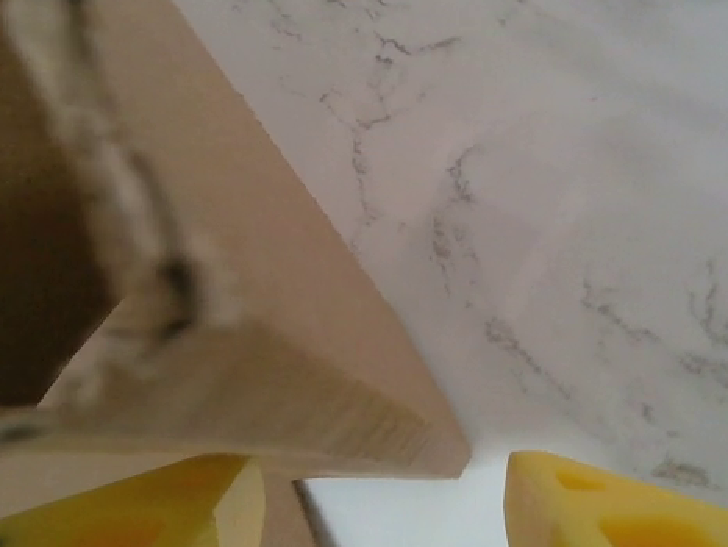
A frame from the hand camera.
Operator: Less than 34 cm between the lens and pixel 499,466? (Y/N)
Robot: Y
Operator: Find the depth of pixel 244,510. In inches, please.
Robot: 3.4 in, roughly.
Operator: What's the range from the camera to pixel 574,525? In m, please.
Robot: I'd say 0.067 m.
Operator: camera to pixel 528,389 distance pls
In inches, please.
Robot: Depth: 6.7 in.
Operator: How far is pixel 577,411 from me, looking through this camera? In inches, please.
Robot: Roughly 6.5 in from the viewpoint.
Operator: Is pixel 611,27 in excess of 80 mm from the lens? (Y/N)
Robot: Y
